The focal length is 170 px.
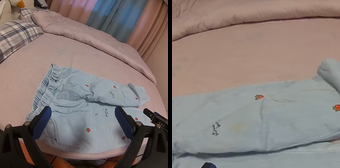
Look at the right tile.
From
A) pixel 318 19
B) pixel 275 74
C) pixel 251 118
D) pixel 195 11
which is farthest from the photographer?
pixel 195 11

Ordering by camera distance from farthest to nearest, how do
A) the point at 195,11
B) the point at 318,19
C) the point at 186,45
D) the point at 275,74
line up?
the point at 195,11 → the point at 186,45 → the point at 318,19 → the point at 275,74

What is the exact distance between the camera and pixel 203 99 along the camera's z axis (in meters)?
0.349

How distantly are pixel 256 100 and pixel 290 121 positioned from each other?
0.079 m

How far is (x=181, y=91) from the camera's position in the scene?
46.3cm

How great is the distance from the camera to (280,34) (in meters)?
0.555

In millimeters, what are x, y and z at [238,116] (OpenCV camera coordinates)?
(-31, 56, 298)

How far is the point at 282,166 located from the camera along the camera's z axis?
0.224 m

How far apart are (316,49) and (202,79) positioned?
0.325m

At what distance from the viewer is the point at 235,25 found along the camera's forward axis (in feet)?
2.484

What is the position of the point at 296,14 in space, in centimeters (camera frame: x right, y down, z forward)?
(14.6, -28.1, 63.6)

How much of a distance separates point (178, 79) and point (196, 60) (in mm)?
93

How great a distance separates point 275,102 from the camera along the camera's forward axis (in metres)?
0.300

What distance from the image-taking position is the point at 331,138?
0.759 ft

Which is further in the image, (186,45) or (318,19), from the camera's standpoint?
(186,45)

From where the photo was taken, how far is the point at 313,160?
217 millimetres

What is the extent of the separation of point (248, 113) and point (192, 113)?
0.127 meters

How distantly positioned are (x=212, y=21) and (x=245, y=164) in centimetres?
71.6

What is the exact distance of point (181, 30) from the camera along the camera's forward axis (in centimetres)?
84.8

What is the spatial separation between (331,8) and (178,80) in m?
0.588

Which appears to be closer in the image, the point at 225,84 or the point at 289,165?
the point at 289,165

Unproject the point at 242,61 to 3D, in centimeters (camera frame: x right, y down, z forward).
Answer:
(-4.0, -6.4, 48.1)

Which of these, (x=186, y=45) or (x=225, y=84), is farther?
(x=186, y=45)
